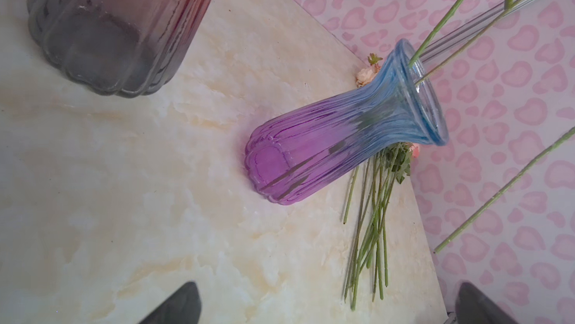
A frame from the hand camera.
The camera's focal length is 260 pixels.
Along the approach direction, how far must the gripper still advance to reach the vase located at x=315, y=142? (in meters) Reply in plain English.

In the pointing direction, the distance still to close between the jaws and the vase located at x=315, y=142 is 0.189 meters.

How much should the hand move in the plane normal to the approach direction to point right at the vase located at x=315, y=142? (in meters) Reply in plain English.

The alignment correction needed for the vase located at x=315, y=142 in gripper coordinates is 0.007 meters left and 0.032 meters down.

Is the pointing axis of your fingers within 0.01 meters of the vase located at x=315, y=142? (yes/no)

No.

